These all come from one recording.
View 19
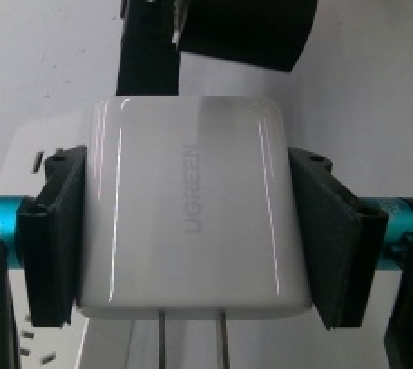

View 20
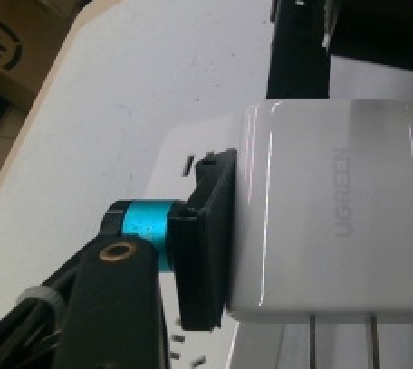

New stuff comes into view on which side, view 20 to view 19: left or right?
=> right
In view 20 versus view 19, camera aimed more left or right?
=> left
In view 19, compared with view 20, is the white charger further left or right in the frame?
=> left
